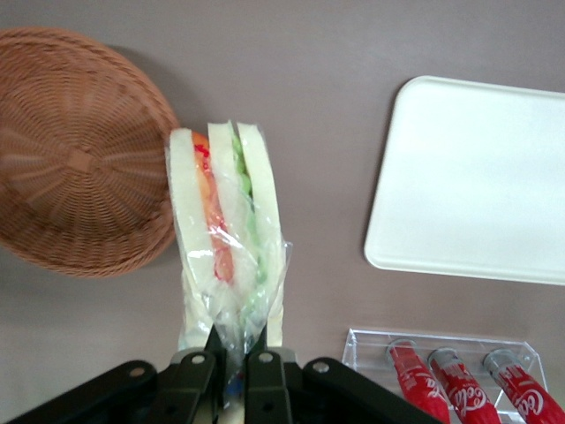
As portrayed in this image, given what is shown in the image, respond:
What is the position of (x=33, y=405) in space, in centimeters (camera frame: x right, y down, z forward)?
(-44.4, 33.3, 60.3)

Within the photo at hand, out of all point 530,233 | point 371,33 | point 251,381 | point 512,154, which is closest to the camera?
point 251,381

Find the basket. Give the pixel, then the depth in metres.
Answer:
[75, 155], 0.431 metres

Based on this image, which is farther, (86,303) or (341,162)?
(86,303)

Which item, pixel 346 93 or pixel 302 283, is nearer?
pixel 346 93

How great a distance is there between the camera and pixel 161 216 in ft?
1.46

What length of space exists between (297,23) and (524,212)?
1.325 ft

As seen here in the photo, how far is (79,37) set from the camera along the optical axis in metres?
0.35

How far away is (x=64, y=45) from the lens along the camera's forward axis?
348 millimetres

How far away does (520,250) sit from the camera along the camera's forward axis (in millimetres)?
507

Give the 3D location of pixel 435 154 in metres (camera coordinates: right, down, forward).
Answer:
(0.199, -0.083, 0.451)

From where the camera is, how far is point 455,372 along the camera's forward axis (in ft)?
1.71

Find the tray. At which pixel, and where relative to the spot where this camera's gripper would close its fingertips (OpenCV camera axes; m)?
(477, 180), offset (0.275, -0.102, 0.303)

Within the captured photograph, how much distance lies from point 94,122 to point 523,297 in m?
0.67

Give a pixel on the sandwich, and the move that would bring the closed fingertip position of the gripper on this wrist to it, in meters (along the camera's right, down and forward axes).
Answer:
[229, 238], offset (-0.010, -0.044, -0.030)

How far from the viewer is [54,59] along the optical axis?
37.7 centimetres

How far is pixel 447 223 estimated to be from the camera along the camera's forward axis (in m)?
0.49

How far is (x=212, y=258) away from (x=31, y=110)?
419 millimetres

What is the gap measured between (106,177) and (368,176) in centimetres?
34.6

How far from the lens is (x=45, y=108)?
0.41 m
